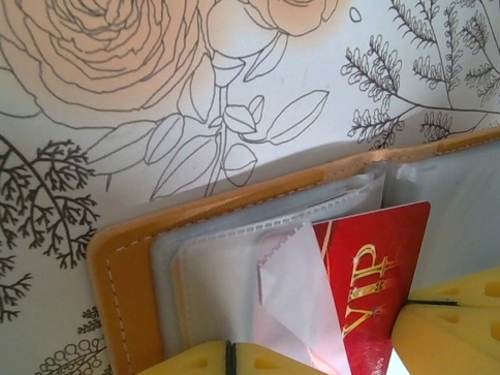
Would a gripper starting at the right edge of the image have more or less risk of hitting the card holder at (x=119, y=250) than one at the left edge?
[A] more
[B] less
B
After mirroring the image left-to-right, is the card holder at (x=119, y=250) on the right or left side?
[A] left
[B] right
B
